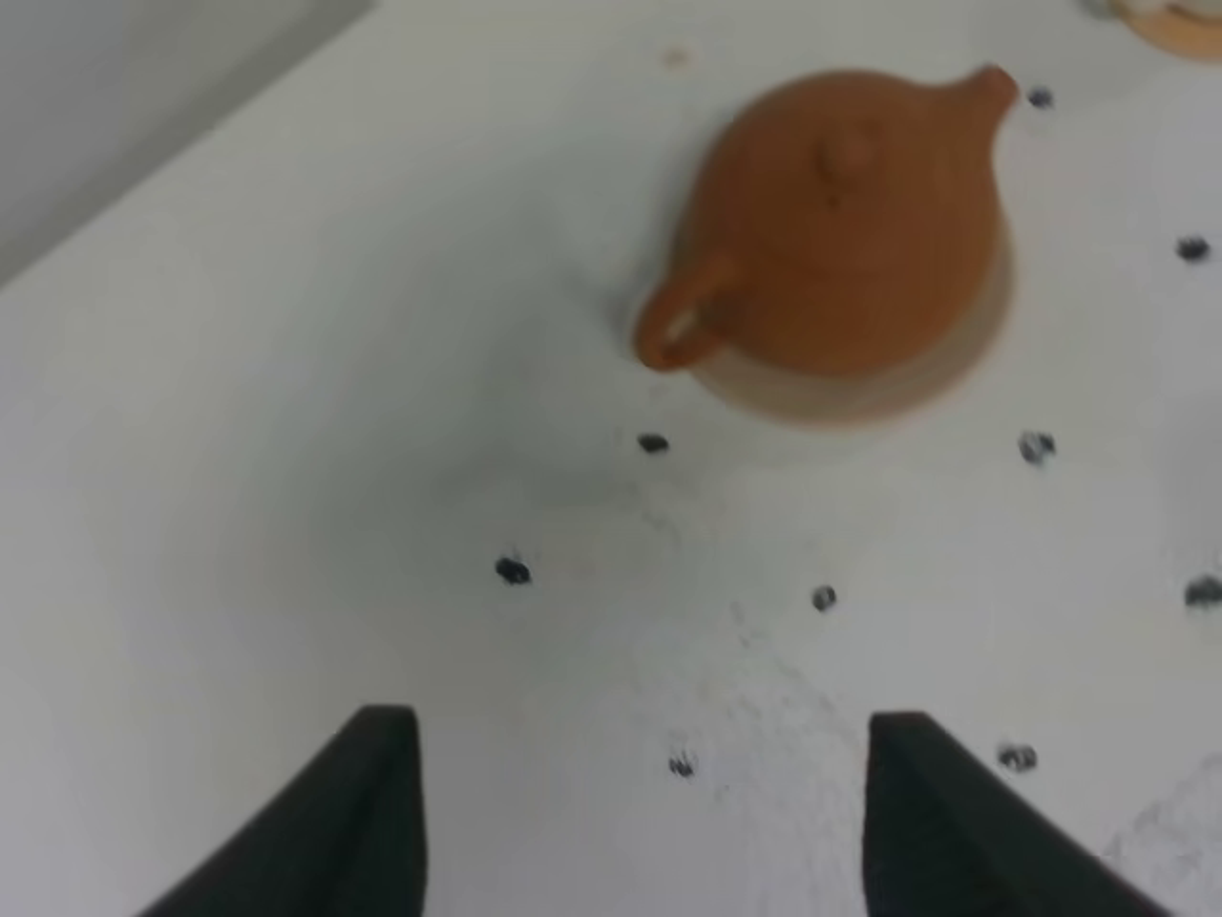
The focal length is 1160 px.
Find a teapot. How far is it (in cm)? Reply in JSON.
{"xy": [850, 218], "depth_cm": 31.8}
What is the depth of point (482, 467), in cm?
38.3
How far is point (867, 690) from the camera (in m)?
0.34
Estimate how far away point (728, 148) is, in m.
0.34
